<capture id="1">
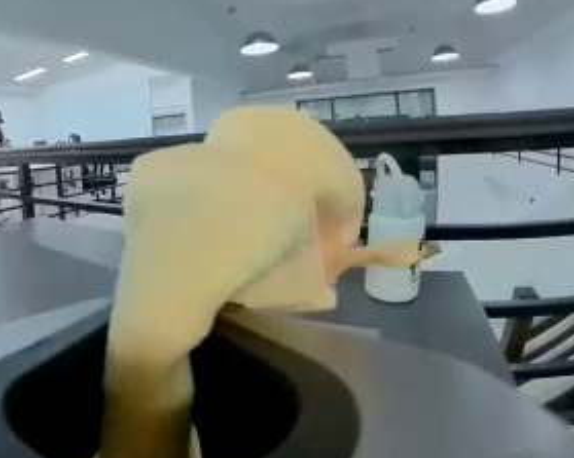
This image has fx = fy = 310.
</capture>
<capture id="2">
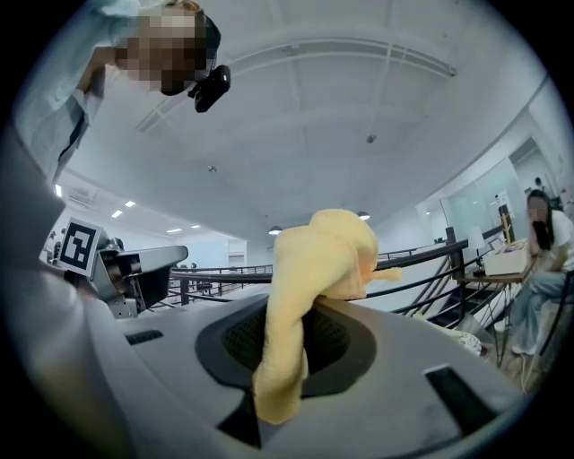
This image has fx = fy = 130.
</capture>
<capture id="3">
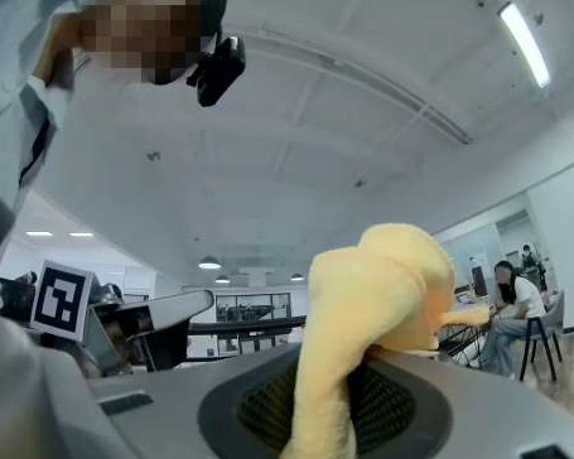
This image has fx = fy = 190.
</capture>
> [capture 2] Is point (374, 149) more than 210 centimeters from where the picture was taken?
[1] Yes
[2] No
[1]
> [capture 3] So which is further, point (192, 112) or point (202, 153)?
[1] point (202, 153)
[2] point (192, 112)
[1]
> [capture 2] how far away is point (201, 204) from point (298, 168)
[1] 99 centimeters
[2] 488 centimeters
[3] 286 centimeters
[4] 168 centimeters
[3]
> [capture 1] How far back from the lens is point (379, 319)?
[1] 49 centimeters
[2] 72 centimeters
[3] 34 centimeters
[1]
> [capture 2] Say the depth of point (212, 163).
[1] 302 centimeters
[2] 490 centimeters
[1]
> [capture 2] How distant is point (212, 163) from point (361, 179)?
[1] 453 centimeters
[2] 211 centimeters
[1]
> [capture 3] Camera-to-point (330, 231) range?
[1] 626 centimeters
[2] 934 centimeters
[1]
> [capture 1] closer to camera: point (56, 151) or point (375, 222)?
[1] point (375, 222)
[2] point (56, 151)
[1]
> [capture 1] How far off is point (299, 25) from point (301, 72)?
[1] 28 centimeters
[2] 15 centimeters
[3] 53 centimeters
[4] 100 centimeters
[4]
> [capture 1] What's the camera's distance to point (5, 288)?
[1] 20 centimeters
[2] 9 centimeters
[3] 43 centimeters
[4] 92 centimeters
[3]
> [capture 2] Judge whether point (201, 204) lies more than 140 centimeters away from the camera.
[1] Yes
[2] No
[1]
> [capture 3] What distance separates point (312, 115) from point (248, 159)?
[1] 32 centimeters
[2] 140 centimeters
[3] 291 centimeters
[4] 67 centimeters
[2]
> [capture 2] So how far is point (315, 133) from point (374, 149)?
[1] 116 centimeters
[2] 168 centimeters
[2]
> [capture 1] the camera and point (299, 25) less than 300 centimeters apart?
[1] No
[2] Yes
[1]
